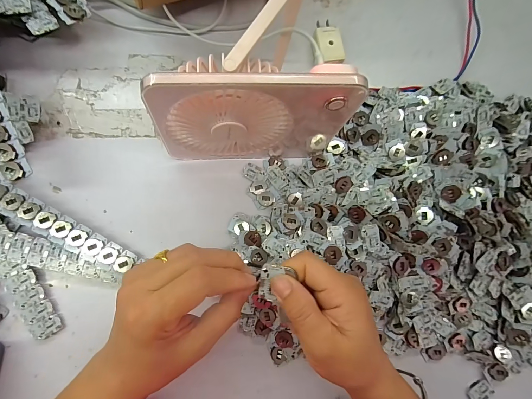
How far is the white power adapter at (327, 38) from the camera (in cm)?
34.3
